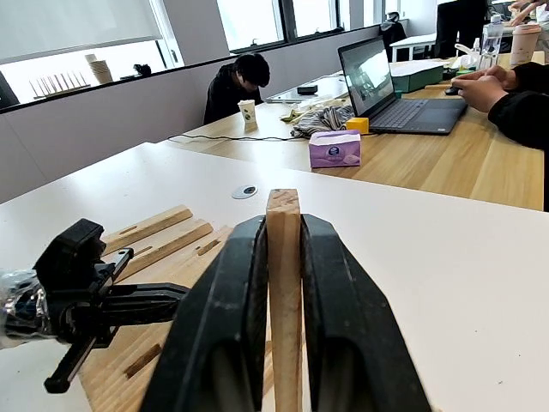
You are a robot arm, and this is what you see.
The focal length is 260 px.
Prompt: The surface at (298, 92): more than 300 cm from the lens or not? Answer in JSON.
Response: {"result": false}

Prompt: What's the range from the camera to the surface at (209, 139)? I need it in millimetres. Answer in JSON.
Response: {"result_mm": 1064}

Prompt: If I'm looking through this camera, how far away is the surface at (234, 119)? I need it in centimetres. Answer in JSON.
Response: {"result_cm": 126.7}

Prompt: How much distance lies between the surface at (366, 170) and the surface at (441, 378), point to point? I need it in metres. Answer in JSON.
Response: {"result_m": 0.455}

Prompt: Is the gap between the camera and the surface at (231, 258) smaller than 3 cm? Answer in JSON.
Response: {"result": false}

